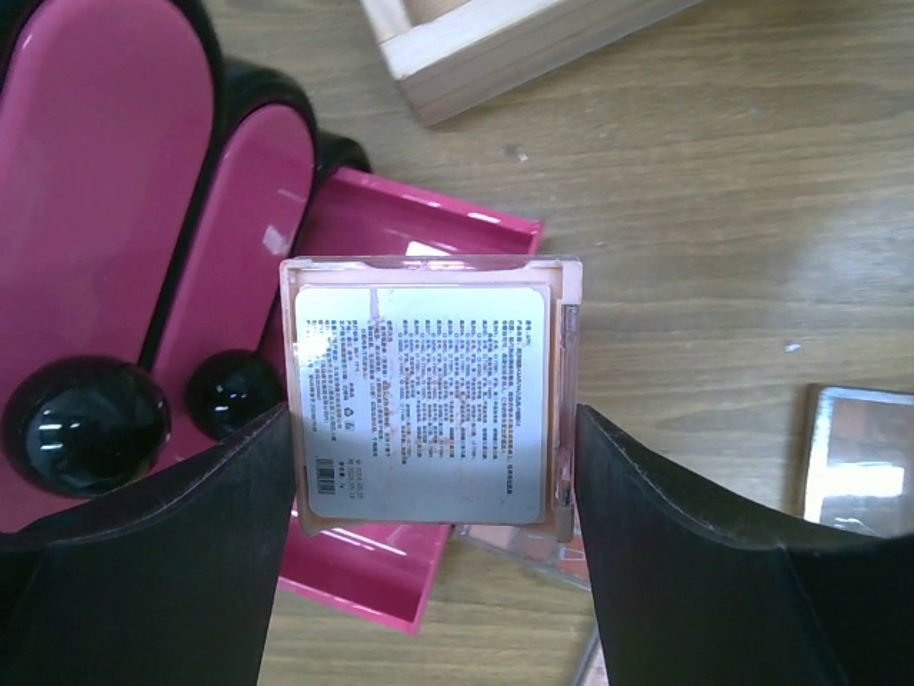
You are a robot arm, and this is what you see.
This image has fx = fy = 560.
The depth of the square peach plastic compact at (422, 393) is 13.4 cm.
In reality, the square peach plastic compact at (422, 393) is 7.0 cm wide.
